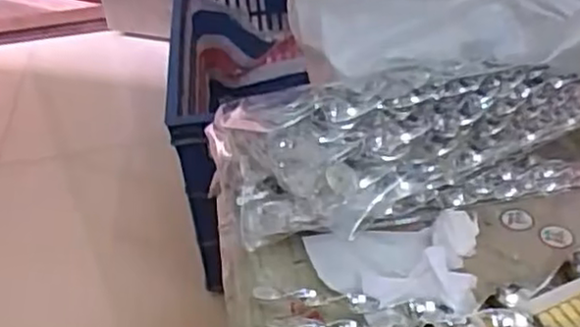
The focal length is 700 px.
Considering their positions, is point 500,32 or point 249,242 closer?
point 249,242

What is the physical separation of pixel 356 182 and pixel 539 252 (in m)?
0.16

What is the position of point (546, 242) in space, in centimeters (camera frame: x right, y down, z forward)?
(20.7, 6.3, 55.9)

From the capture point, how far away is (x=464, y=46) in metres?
0.76

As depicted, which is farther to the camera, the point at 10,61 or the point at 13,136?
the point at 10,61

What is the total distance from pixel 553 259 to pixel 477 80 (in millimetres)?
190

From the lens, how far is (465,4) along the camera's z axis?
768 mm

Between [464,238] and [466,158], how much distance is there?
6.5 cm

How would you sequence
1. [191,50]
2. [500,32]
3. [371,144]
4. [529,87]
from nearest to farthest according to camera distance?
[371,144], [529,87], [500,32], [191,50]

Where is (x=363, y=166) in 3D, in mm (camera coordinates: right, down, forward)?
(56, 2, 527)

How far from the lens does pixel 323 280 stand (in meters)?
0.53

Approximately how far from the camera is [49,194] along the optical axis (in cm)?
201.3

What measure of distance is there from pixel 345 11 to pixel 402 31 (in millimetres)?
65

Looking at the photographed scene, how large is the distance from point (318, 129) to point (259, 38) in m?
1.31

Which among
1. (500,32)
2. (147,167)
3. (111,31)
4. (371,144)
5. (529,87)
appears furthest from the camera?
(111,31)

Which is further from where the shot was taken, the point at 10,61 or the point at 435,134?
the point at 10,61

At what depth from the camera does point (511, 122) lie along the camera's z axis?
59.6 cm

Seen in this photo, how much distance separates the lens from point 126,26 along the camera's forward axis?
259.0cm

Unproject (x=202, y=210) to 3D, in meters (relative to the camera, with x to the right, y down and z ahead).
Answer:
(-0.164, 0.088, 1.308)

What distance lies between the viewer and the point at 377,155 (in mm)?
540

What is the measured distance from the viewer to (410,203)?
1.898 feet

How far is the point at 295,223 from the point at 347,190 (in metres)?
0.07

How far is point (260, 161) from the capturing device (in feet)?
1.91
